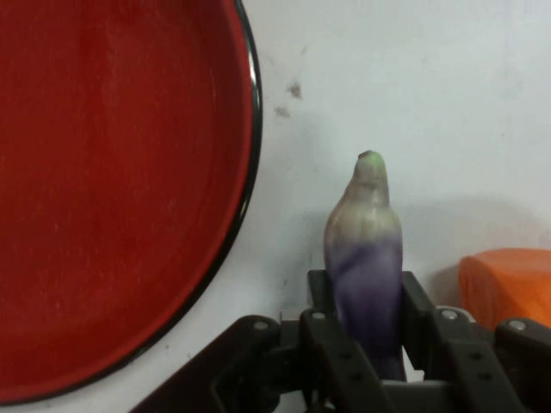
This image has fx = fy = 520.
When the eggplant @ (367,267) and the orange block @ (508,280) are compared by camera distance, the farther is the orange block.
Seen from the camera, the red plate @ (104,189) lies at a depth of 25 cm.
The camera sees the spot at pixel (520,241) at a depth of 24 cm.
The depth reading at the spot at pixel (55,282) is 25 cm.
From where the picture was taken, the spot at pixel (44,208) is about 25 cm away.
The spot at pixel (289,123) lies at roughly 25 cm from the camera.
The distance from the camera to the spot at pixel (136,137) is 25 cm.
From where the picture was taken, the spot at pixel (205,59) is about 24 cm away.
